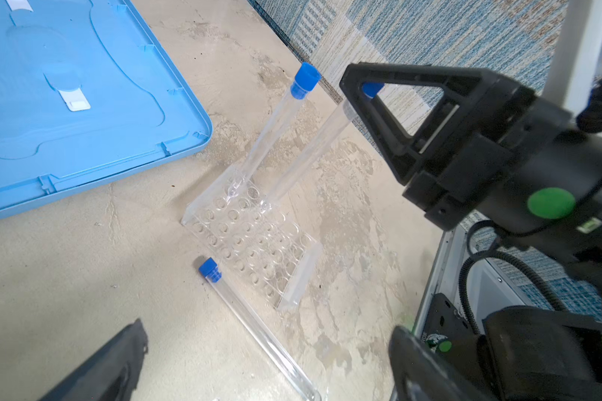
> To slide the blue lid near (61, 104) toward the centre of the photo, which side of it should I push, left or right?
left
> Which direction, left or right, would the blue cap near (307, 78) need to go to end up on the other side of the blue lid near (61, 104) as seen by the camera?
left
